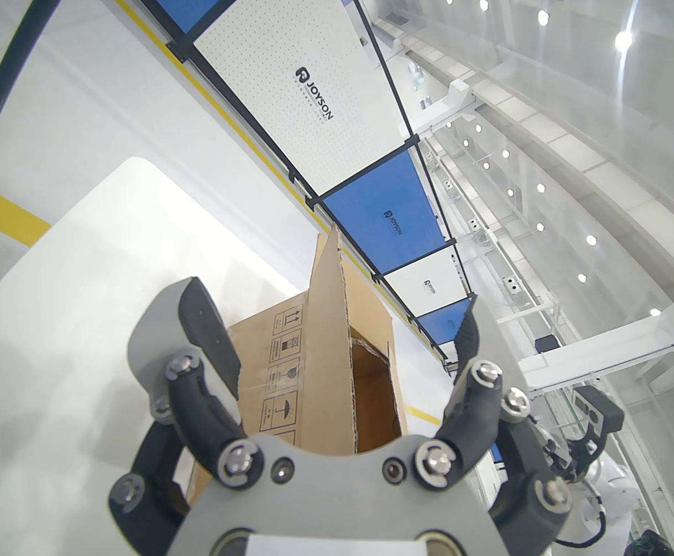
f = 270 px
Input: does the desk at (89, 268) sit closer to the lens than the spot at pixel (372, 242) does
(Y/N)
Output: Y
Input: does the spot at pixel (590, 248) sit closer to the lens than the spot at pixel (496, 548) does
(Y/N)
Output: N
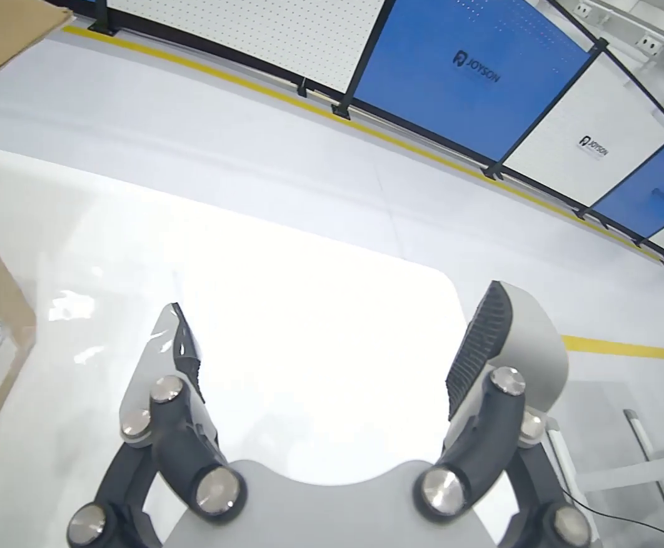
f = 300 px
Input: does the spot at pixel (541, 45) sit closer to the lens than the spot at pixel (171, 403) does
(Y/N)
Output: N
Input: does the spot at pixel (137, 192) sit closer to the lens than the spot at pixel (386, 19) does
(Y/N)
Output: Y
